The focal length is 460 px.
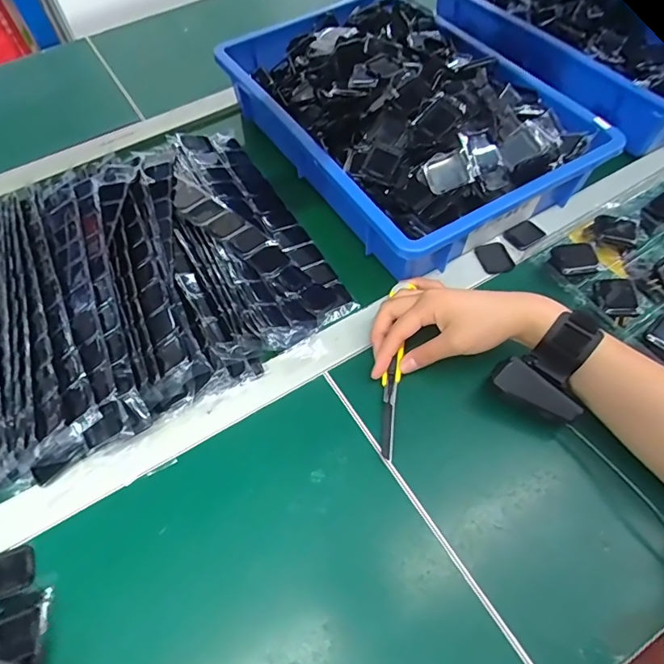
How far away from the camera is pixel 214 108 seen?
0.680 meters

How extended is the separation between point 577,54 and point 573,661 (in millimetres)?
659

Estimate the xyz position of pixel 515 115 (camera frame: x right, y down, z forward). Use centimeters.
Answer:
(20.3, -24.0, 52.7)

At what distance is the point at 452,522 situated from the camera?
1.197ft

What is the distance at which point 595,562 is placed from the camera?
13.67 inches

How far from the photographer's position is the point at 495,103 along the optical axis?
0.489 m

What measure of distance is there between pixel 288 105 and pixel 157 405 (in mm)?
422

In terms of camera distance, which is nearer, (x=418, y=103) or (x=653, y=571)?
(x=653, y=571)

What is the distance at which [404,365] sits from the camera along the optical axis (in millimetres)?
426

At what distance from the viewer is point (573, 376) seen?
0.377m

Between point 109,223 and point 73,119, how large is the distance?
0.469 m

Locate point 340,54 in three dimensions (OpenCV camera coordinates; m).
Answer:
(0.009, -0.321, 0.547)

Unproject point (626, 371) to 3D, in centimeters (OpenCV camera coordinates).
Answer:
(22.3, 3.1, 35.6)

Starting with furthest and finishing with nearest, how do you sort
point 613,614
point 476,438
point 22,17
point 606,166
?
point 22,17, point 606,166, point 476,438, point 613,614

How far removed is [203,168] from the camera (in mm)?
581

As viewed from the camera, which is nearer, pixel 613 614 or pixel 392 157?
pixel 613 614

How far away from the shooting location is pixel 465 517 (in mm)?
368

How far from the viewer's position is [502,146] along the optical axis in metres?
0.487

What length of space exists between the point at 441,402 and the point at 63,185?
1.613 ft

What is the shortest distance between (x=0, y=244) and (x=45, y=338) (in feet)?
0.527

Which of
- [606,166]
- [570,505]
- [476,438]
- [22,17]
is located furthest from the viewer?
[22,17]

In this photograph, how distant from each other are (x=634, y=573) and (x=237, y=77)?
65.6 cm
